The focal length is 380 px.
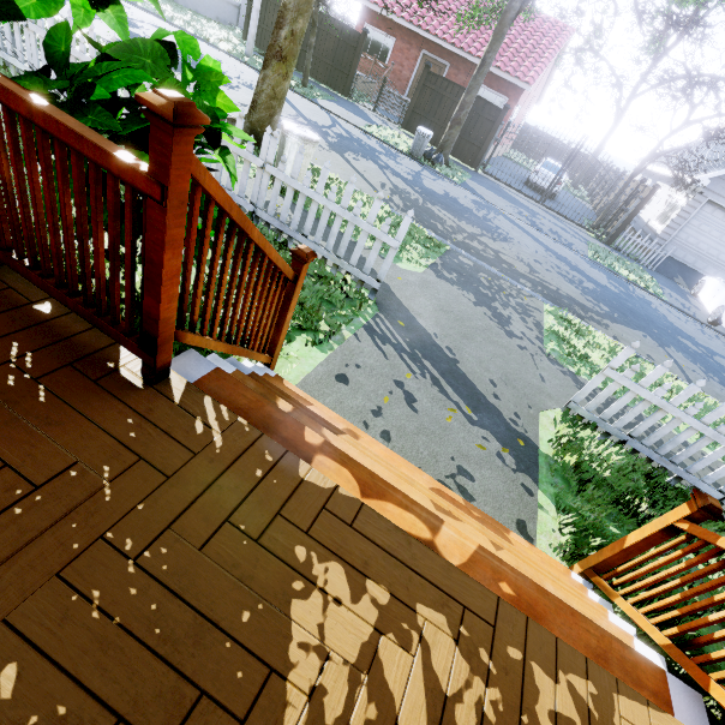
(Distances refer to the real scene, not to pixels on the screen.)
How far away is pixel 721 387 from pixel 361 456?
1040cm

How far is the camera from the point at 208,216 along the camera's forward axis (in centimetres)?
153

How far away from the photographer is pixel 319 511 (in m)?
1.65

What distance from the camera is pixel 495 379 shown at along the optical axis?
4.76 meters

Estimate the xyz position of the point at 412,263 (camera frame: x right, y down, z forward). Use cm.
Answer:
(86, -169, 663)

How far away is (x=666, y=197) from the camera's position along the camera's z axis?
19368 millimetres

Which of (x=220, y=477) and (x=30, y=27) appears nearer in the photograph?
(x=220, y=477)

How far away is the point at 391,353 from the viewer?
424 cm

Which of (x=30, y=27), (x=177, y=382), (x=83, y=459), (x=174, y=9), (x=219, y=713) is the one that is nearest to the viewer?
(x=219, y=713)

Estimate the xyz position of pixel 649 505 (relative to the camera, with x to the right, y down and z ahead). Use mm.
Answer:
(2861, 1431, 3786)

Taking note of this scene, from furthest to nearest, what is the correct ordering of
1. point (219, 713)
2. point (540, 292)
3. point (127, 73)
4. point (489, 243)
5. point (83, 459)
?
point (489, 243)
point (540, 292)
point (127, 73)
point (83, 459)
point (219, 713)

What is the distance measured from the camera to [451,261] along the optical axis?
765 cm

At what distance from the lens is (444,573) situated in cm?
166

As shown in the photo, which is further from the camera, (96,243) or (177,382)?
(177,382)

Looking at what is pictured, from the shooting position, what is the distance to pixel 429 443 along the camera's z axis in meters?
3.36

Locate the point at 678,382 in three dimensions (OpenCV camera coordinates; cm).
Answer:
(639, 41, 772)

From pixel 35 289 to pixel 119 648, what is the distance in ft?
5.68

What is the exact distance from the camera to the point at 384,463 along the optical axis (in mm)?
2428

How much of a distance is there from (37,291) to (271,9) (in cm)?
2273

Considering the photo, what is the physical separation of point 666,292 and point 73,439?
18.2 meters

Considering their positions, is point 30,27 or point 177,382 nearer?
point 177,382

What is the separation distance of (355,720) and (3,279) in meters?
2.44

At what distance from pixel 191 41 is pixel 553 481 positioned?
14.8 ft
